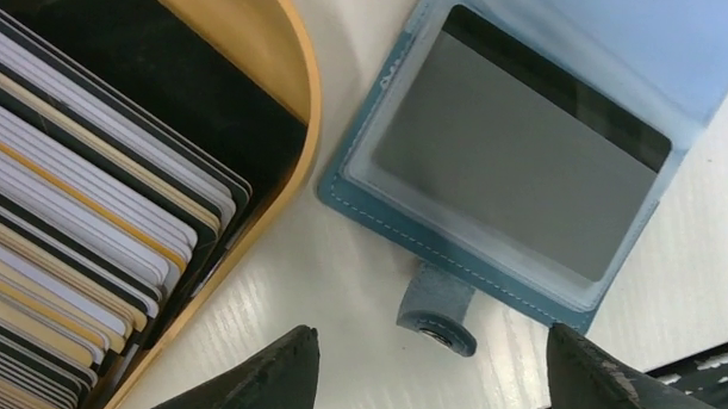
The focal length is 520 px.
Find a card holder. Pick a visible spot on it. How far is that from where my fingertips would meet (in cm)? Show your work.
Where the fingertips would meet: pixel (430, 338), depth ≈ 14.9 cm
Card holder: pixel (546, 95), depth ≈ 16.1 cm
Ahead = object depth - fingertip depth = 16.1 - 14.9 = 1.2 cm
Right of the fingertips ≈ 3.6 cm
Down from the fingertips ≈ -7.4 cm
Distance = √(ahead² + right² + down²) = √(1.2² + 3.6² + (-7.4)²) = 8.3 cm
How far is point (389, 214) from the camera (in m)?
0.161
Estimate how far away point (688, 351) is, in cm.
19.7
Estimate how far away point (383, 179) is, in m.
0.159
